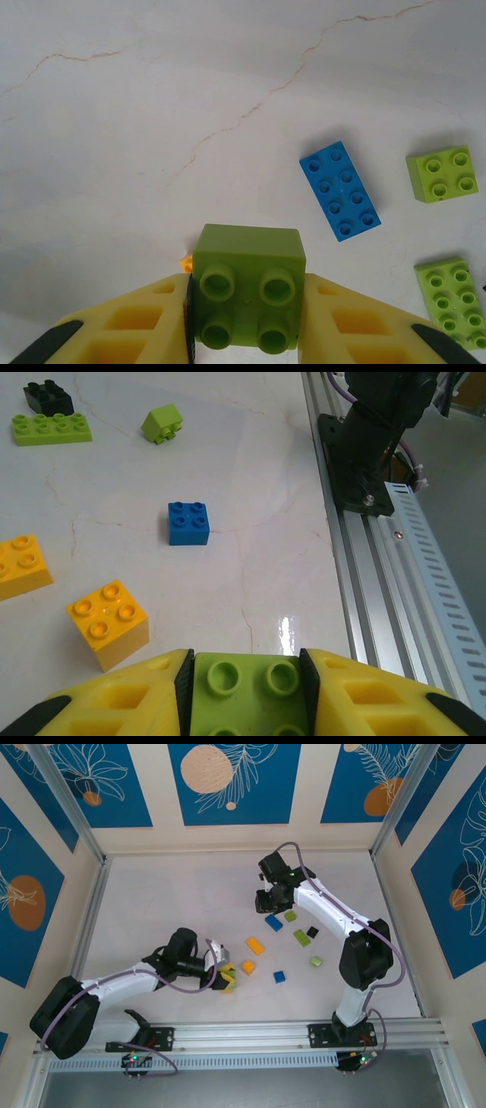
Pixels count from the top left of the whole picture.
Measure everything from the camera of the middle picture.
Operator: left or right of the jaws: the orange two-by-two at (109,622)
Robot: Left
Operator: Along the gripper's forward direction, how far do the fingertips have left to the orange two-by-two at (109,622) (mm)?
Robot: Around 58 mm
Operator: What's the z-distance of the lime green brick at (247,690) from the camera (mm)?
Robot: Around 80 mm
